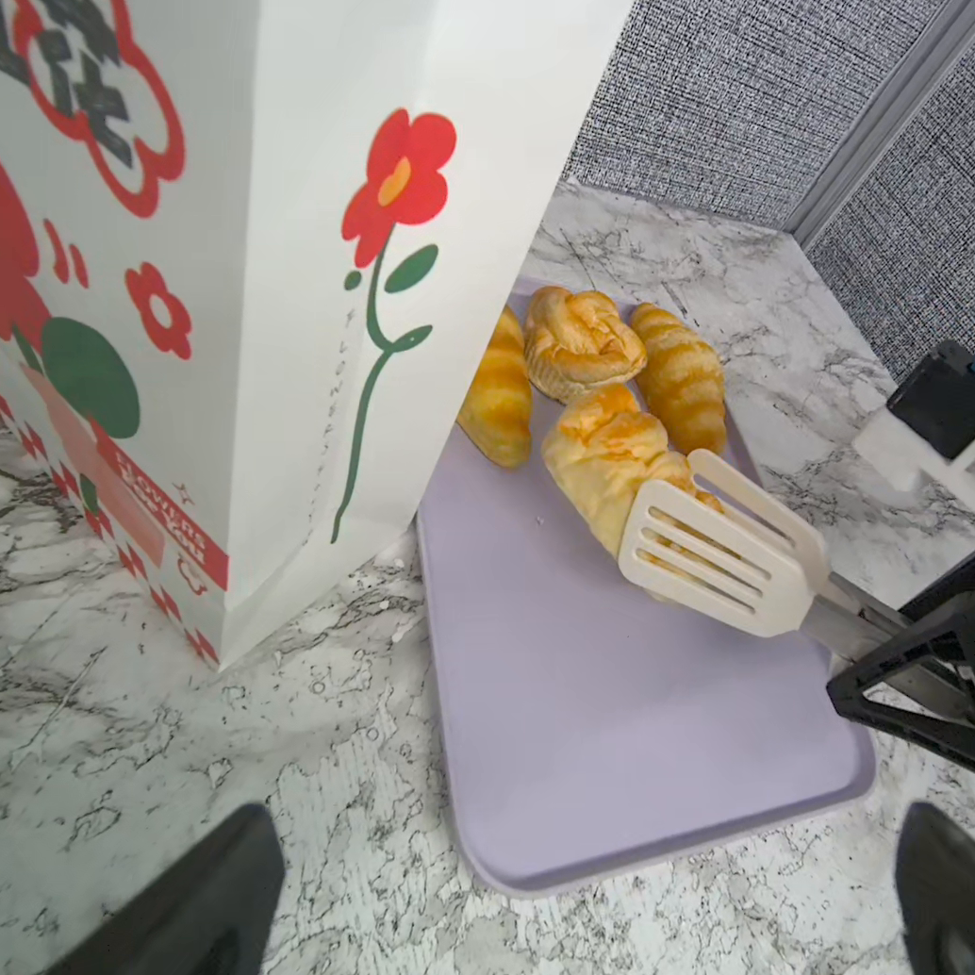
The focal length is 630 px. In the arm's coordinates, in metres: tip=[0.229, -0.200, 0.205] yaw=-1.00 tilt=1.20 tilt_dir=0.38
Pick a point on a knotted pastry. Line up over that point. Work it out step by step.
Knotted pastry: at (582, 350)
Going straight down, the gripper lands at: (336, 965)
Gap right in the picture ≈ 0.080 m
Gap up in the picture ≈ 0.313 m
Picture right, in the arm's axes = (cos(yaw), sin(yaw)) = (cos(-1.00), sin(-1.00)) = (0.540, -0.841)
Picture up, in the arm's axes = (-sin(yaw), cos(yaw)) = (0.841, 0.540)
Move = gap right * picture right + gap up * picture up = 0.080 * (0.540, -0.841) + 0.313 * (0.841, 0.540) = (0.306, 0.102) m
Goal = tip + move = (0.229, -0.200) + (0.306, 0.102) = (0.535, -0.098) m
Distance to move = sqrt(0.306^2 + 0.102^2) = 0.323 m
Already lined up (within 0.02 m)? 0.323 >= 0.02, so no
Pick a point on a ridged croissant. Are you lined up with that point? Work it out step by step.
Ridged croissant: at (503, 387)
Going straight down, the gripper lands at: (336, 965)
Gap right in the picture ≈ 0.030 m
Gap up in the picture ≈ 0.263 m
Picture right, in the arm's axes = (cos(yaw), sin(yaw)) = (cos(-1.00), sin(-1.00)) = (0.540, -0.841)
Picture up, in the arm's axes = (-sin(yaw), cos(yaw)) = (0.841, 0.540)
Move = gap right * picture right + gap up * picture up = 0.030 * (0.540, -0.841) + 0.263 * (0.841, 0.540) = (0.237, 0.117) m
Goal = tip + move = (0.229, -0.200) + (0.237, 0.117) = (0.466, -0.083) m
Distance to move = sqrt(0.237^2 + 0.117^2) = 0.264 m
Lined up (within 0.02 m)? 0.264 >= 0.02, so no
